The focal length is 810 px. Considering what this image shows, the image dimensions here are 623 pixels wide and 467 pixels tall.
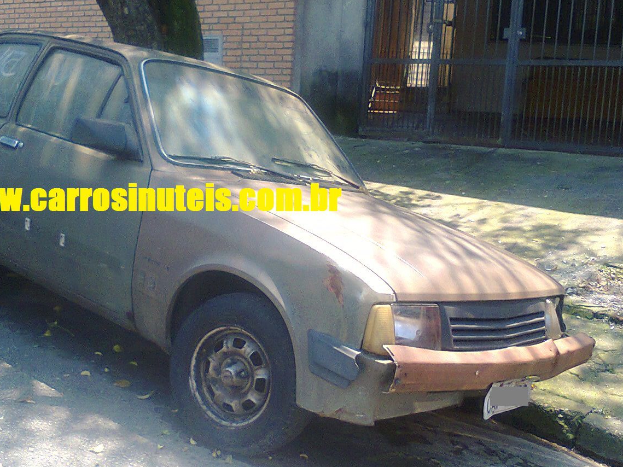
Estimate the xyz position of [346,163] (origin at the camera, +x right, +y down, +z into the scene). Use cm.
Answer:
(21, -42, 488)

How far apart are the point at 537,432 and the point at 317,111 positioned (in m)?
7.55

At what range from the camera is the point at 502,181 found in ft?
28.5

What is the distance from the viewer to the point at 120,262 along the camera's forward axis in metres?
3.88

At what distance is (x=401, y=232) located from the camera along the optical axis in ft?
12.2

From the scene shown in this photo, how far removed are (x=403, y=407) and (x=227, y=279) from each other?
949 millimetres

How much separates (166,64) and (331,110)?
7079mm

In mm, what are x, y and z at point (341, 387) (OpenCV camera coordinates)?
(111, 579, 3054)

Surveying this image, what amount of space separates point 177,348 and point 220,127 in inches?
49.3

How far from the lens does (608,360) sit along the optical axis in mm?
4899

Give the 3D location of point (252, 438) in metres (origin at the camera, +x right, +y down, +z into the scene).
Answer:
(-0.24, 0.85, 3.36)

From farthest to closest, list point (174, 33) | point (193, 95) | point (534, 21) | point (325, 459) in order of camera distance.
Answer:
point (534, 21) → point (174, 33) → point (193, 95) → point (325, 459)

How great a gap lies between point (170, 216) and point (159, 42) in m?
4.10

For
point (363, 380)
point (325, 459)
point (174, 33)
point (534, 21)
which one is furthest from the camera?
point (534, 21)

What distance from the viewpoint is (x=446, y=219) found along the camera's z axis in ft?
24.5

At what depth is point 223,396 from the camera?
138 inches

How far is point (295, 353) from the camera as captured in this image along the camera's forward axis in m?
3.17

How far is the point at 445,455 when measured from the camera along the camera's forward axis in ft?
12.8

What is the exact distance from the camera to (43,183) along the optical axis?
4.29 metres

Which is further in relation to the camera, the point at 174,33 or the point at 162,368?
the point at 174,33

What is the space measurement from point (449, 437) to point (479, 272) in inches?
42.1

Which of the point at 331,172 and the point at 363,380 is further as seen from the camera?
the point at 331,172

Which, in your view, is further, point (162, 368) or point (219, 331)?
point (162, 368)
